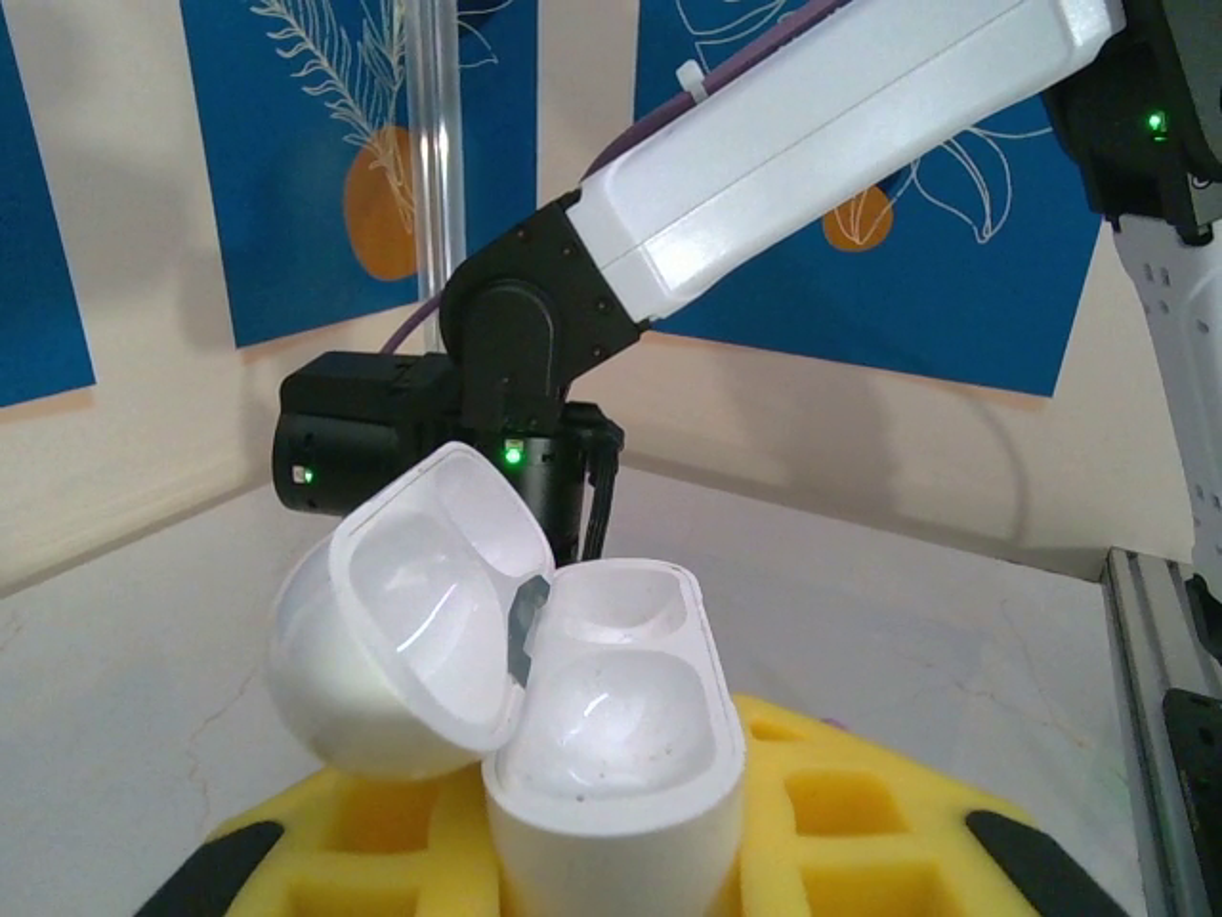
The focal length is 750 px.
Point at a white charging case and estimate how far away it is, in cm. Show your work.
Location: (434, 648)
Endpoints: (334, 531), (735, 845)
Span in the image = sqrt((735 - 334)**2 + (845 - 531)**2) = 509 px
Actual span ~ 3.9 cm
Depth = focal length * actual span / span in the image = 750 * 3.9 / 509 = 5.7 cm
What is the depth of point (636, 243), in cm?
25.8
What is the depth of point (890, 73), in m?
0.24
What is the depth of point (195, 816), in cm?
36.9
